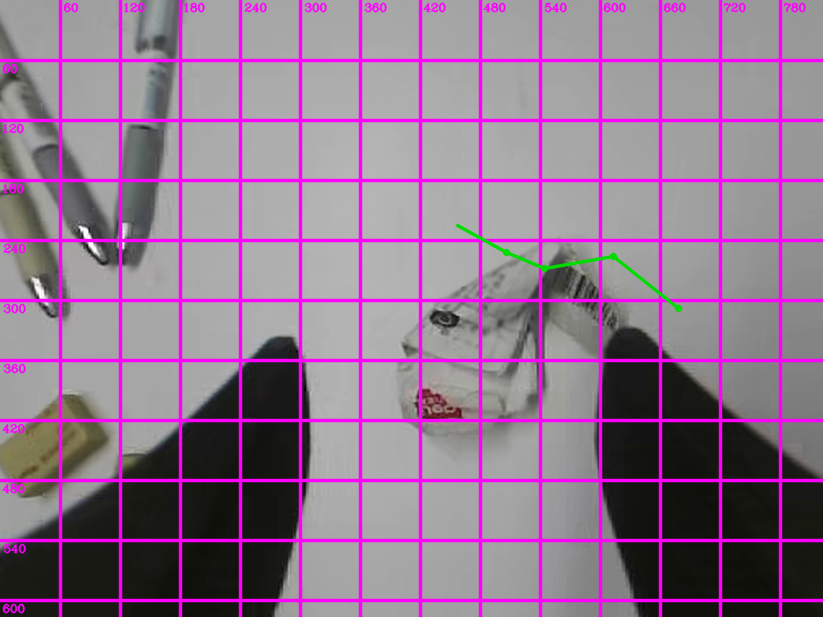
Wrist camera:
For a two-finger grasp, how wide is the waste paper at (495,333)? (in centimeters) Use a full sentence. The physical width of the waste paper at (495,333) comes out to 4.7 cm.
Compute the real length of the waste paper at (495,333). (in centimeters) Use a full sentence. The longest side of the waste paper at (495,333) is approximately 7.7 cm.
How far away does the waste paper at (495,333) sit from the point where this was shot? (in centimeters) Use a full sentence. The estimated depth of the waste paper at (495,333) from the camera is 26.6 cm.
